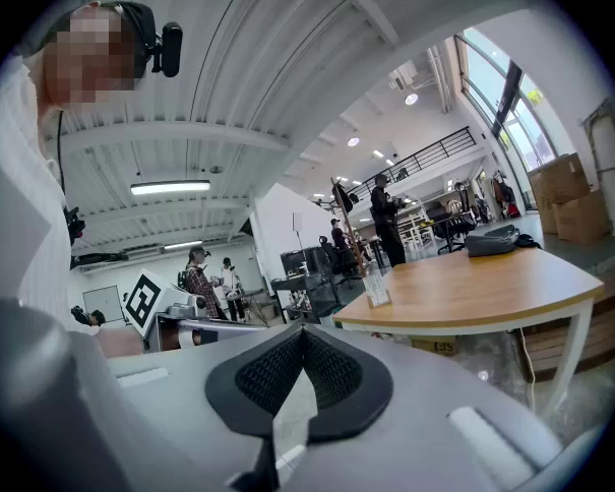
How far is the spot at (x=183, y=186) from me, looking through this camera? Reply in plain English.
About 1.79 metres.
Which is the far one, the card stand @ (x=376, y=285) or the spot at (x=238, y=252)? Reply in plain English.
the spot at (x=238, y=252)
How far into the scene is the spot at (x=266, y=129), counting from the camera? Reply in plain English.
Depth: 1.81 metres.
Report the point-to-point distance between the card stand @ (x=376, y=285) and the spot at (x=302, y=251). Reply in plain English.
About 3.02 metres.
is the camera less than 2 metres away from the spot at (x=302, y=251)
No.
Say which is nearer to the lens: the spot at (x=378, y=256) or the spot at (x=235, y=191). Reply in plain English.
The spot at (x=235, y=191) sits closer.
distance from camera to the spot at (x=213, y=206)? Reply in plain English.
That's 3.05 metres.
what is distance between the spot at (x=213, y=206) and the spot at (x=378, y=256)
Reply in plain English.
I'd say 4.18 metres.
